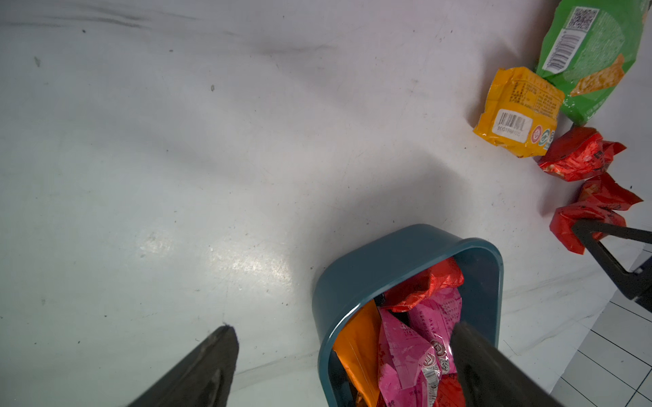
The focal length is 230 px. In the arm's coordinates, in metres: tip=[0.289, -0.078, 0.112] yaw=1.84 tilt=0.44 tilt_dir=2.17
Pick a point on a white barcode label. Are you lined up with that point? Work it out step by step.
White barcode label: pixel (512, 124)
Going straight down, the gripper lands at: (282, 235)
Offset right in the picture ≈ 0.192 m
Offset up in the picture ≈ 0.075 m
Picture right, in the arm's axes = (cos(yaw), sin(yaw)) = (cos(1.84), sin(1.84)) = (-0.266, 0.964)
Picture up, in the arm's axes = (-sin(yaw), cos(yaw)) = (-0.964, -0.266)
Move = offset right × picture right + offset up × picture up = 0.192 × (-0.266, 0.964) + 0.075 × (-0.964, -0.266) = (-0.123, 0.165) m
Target = tip + move = (0.289, -0.078) + (-0.123, 0.165) = (0.166, 0.087) m
Length of the move = √((-0.123)² + 0.165²) = 0.206 m
Lined up (within 0.02 m)? 0.206 ≥ 0.02, so no
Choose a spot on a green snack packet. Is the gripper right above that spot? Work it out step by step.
Green snack packet: pixel (592, 40)
Going straight down, the gripper lands at: (282, 235)
Offset right in the picture ≈ 0.251 m
Offset up in the picture ≈ 0.136 m
Picture right, in the arm's axes = (cos(yaw), sin(yaw)) = (cos(1.84), sin(1.84)) = (-0.266, 0.964)
Picture up, in the arm's axes = (-sin(yaw), cos(yaw)) = (-0.964, -0.266)
Move = offset right × picture right + offset up × picture up = 0.251 × (-0.266, 0.964) + 0.136 × (-0.964, -0.266) = (-0.198, 0.206) m
Target = tip + move = (0.289, -0.078) + (-0.198, 0.206) = (0.091, 0.128) m
Length of the move = √((-0.198)² + 0.206²) = 0.286 m
Lined up (within 0.02 m)? 0.286 ≥ 0.02, so no
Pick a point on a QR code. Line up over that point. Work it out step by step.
QR code: pixel (585, 14)
Going straight down, the gripper lands at: (282, 235)
Offset right in the picture ≈ 0.246 m
Offset up in the picture ≈ 0.153 m
Picture right, in the arm's axes = (cos(yaw), sin(yaw)) = (cos(1.84), sin(1.84)) = (-0.266, 0.964)
Picture up, in the arm's axes = (-sin(yaw), cos(yaw)) = (-0.964, -0.266)
Move = offset right × picture right + offset up × picture up = 0.246 × (-0.266, 0.964) + 0.153 × (-0.964, -0.266) = (-0.213, 0.196) m
Target = tip + move = (0.289, -0.078) + (-0.213, 0.196) = (0.076, 0.118) m
Length of the move = √((-0.213)² + 0.196²) = 0.289 m
Lined up to begin with (within 0.02 m)? 0.289 ≥ 0.02, so no
